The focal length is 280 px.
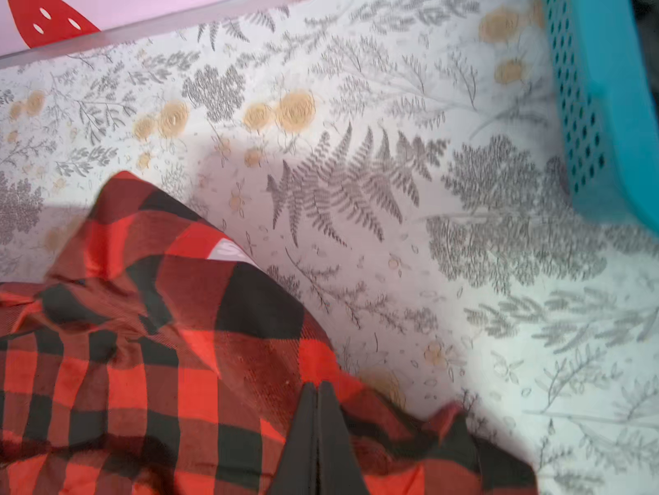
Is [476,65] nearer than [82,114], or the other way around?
[476,65]

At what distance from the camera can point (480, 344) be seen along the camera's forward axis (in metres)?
0.20

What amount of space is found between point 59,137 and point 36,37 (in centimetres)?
19.1

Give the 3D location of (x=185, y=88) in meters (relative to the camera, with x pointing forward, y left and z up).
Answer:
(0.303, 0.163, 0.168)

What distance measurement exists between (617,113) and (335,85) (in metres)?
0.20

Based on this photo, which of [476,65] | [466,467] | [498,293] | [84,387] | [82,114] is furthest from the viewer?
[82,114]

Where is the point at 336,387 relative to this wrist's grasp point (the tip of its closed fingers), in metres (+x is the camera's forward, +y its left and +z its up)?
(0.081, -0.009, -0.034)

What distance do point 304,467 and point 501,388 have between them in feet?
0.59

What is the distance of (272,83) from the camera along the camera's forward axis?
0.27 m

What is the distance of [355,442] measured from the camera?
0.17 meters

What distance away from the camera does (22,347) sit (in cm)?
29.1

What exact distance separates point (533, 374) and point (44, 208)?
0.53m

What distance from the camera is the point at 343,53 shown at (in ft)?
0.84

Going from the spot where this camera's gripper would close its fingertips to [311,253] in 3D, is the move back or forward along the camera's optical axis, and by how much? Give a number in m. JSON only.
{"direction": "forward", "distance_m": 0.143}

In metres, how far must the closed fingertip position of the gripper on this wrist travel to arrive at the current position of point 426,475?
0.12

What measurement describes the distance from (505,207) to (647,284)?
87 millimetres

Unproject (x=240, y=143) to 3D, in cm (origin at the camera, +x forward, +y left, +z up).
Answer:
(27.2, 9.0, 9.7)

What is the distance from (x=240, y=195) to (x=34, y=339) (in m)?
0.27

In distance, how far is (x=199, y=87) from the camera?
297mm

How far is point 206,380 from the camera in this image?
0.23 m

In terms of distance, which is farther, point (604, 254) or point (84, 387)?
point (84, 387)

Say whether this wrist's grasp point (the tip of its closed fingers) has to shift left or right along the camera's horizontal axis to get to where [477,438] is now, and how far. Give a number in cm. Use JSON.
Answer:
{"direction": "right", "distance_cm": 10.1}

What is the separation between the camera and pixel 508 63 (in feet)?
0.71

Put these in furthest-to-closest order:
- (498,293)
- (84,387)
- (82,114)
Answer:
(82,114), (84,387), (498,293)

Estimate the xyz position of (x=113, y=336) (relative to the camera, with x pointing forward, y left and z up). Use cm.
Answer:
(26.3, 21.1, -8.1)

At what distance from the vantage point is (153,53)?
1.064ft

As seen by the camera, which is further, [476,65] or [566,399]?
[476,65]
